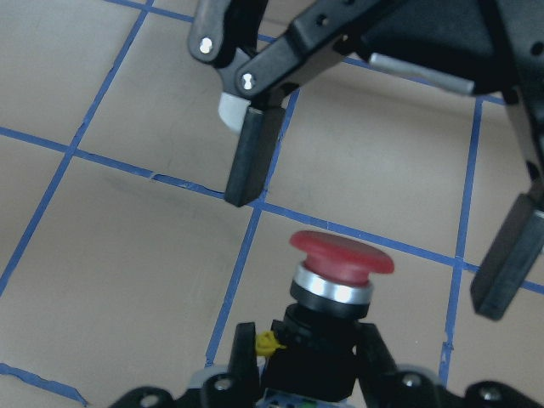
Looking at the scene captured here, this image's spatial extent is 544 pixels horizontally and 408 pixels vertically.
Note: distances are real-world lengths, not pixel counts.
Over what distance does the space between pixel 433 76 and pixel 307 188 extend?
36.5 centimetres

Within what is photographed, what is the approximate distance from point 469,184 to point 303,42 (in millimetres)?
432

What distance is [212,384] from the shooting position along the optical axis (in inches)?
4.46

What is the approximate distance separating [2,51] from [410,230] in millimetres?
573

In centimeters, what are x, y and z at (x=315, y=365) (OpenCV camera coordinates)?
(1.3, 5.6, 13.9)

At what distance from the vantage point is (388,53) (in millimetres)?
117

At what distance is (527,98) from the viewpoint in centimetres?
10.6

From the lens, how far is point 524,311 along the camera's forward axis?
442 mm

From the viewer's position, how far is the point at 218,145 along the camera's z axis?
0.49 m

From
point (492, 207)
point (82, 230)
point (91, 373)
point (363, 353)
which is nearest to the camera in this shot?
point (363, 353)

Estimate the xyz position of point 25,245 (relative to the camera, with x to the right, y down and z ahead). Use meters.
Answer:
(-0.284, 0.047, 0.445)

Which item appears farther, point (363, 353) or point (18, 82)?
point (18, 82)

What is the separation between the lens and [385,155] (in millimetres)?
496

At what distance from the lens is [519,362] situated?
0.42 m

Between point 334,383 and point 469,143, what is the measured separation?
0.45 m

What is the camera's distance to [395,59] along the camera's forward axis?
4.61 inches

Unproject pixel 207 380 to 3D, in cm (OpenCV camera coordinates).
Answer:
(-2.1, 5.1, 11.5)

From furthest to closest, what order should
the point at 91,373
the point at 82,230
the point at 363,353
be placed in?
the point at 82,230, the point at 91,373, the point at 363,353

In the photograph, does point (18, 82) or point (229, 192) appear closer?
point (229, 192)

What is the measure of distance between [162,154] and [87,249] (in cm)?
13.9

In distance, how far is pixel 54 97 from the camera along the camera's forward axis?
1.655 ft

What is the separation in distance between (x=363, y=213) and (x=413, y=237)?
64 mm
